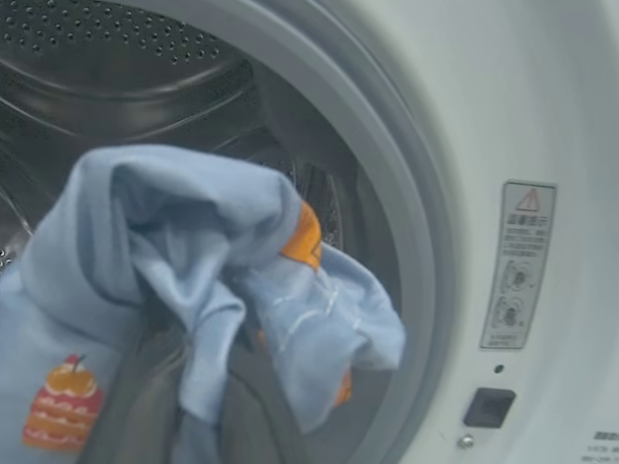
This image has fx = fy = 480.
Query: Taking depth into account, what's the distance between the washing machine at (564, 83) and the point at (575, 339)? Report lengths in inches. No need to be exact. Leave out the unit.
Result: 5
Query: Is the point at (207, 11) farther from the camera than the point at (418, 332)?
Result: no
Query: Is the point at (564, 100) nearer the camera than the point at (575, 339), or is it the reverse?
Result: point at (564, 100)
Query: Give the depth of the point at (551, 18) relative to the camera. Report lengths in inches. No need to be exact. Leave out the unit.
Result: 8
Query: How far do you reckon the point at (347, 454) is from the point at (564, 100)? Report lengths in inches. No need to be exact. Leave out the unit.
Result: 7
